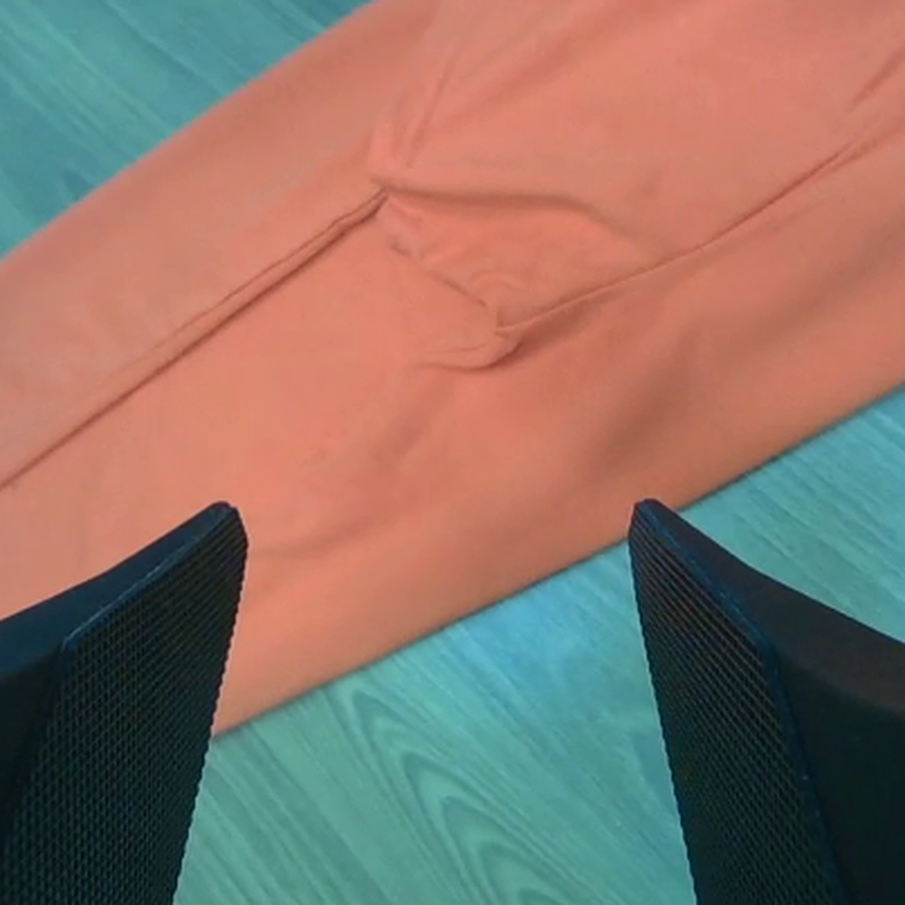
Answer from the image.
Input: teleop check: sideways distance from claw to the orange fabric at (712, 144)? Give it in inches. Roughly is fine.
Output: Close to 3 in right.
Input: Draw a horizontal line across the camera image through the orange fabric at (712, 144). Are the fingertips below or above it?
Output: In the camera image, the fingertips are below the orange fabric at (712, 144).
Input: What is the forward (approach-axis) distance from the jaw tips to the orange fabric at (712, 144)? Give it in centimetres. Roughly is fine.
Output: Looks like 17 cm.
